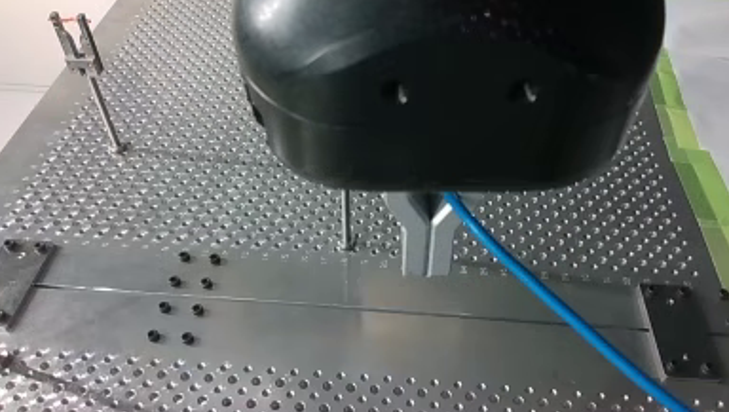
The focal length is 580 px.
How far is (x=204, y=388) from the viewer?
1.579 feet

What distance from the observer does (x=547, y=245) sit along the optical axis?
0.592 meters

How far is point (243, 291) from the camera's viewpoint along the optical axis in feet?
1.806

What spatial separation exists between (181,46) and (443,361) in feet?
1.977

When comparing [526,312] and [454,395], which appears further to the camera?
[526,312]

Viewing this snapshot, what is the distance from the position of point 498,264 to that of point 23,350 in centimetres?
43.9

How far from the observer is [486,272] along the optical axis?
56.8 cm

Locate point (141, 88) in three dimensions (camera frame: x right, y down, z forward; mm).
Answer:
(-293, -155, 777)

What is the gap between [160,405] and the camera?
18.52 inches

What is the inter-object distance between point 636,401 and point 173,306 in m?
0.415

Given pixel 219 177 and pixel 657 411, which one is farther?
pixel 219 177

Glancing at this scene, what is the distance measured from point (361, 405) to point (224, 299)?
166 millimetres

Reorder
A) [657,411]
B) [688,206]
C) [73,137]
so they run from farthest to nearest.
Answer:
[73,137], [688,206], [657,411]

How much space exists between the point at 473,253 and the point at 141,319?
0.323 m

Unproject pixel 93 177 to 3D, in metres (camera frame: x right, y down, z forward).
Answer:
(-0.302, -0.032, 0.657)

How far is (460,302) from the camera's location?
0.543 meters

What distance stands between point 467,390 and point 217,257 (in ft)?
0.896

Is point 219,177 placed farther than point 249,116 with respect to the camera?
No

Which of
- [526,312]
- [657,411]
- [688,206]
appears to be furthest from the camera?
[688,206]

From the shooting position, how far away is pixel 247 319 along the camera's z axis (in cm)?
52.8

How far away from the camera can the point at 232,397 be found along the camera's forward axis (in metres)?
0.476

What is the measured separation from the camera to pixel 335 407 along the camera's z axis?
470 millimetres

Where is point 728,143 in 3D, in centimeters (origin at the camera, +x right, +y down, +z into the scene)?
(45.4, -7.8, 71.5)
